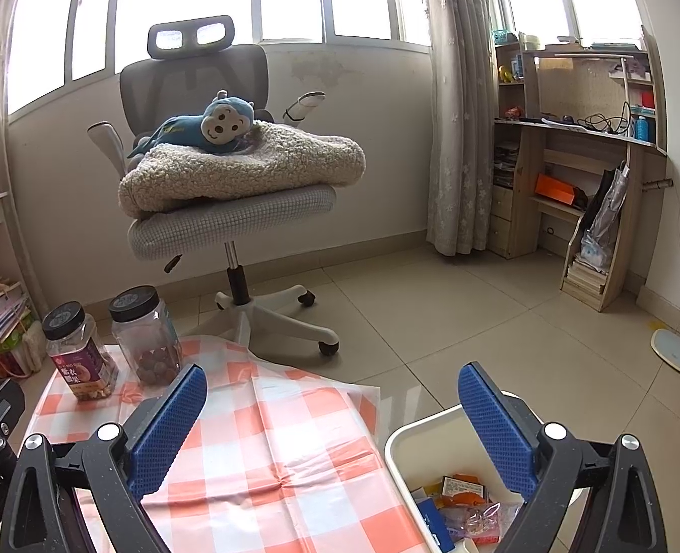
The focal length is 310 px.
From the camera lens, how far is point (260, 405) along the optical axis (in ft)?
1.41

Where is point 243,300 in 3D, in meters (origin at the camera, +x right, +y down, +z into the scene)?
(-0.295, 0.072, 0.914)

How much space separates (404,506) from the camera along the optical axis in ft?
0.91

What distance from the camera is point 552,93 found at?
3.978 ft

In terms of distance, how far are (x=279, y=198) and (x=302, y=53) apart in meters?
0.96

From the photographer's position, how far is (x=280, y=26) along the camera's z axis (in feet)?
3.47

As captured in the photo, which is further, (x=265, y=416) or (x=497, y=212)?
(x=497, y=212)

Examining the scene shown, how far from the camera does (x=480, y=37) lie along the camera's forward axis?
1032 mm

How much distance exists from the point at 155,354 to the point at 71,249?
1.10 metres

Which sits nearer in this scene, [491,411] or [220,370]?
[491,411]

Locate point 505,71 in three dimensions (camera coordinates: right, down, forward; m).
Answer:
(1.000, -1.234, 1.369)

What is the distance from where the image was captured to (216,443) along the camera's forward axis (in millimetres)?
367

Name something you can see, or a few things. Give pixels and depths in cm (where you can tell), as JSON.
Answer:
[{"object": "labelled nut jar", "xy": [77, 357], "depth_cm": 37.5}, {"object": "cloth", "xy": [254, 481], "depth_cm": 31.5}, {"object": "clear jar", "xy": [145, 337]}, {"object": "white trash bin", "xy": [402, 443], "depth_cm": 37.7}, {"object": "paper cup", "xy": [465, 551]}]

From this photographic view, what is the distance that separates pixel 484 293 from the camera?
3.936 feet

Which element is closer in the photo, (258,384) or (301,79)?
(258,384)

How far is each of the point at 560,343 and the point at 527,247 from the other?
81.6 cm

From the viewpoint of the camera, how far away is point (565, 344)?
2.786ft

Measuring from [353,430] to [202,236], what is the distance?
1.378 feet
